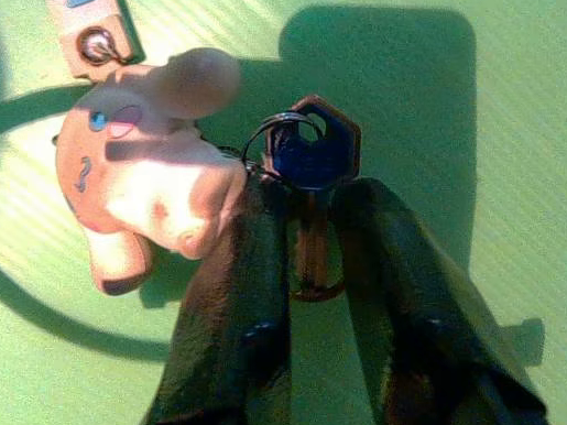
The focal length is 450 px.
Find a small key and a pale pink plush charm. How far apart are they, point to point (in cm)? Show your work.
Small key: pixel (314, 166), depth ≈ 9.9 cm
Pale pink plush charm: pixel (140, 175), depth ≈ 8.6 cm
Offset across the image ≈ 3.5 cm
Depth offset = 9.9 - 8.6 = 1.3 cm
Total distance = sqrt(offset across the image^2 + depth offset^2) = sqrt(3.5^2 + 1.3^2) = 3.7 cm
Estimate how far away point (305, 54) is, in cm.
10.6
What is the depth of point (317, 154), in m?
0.10
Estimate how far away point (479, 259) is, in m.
0.12
